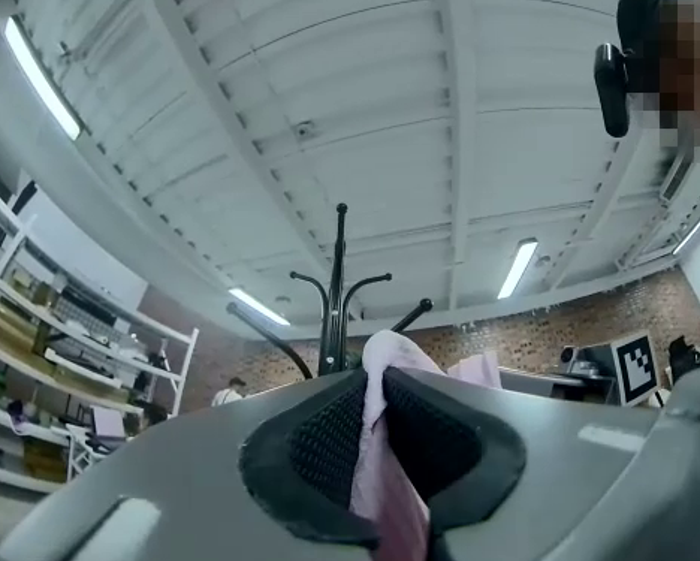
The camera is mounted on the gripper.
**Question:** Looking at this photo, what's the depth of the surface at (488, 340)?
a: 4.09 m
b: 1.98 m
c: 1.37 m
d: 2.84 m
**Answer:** d

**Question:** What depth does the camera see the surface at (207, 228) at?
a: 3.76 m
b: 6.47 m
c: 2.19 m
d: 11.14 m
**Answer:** c

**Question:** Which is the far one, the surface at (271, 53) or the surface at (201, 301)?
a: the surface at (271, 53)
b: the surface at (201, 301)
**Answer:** b

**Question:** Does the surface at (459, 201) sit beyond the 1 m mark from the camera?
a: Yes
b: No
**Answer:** a

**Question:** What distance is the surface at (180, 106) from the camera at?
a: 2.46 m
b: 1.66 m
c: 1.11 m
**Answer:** c

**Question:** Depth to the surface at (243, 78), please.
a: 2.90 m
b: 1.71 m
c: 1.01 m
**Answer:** c

